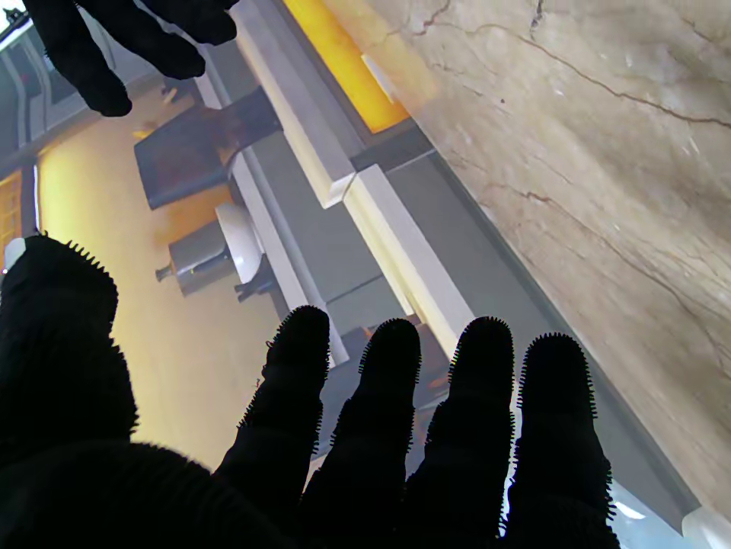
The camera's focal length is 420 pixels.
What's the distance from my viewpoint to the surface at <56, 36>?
approximately 0.209 m
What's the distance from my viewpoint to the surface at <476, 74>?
approximately 0.350 m
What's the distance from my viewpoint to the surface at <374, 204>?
approximately 0.584 m
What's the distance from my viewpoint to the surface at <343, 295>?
approximately 0.531 m
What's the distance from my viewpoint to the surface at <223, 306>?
approximately 0.553 m
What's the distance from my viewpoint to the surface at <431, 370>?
approximately 0.474 m
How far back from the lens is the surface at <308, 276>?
approximately 0.551 m
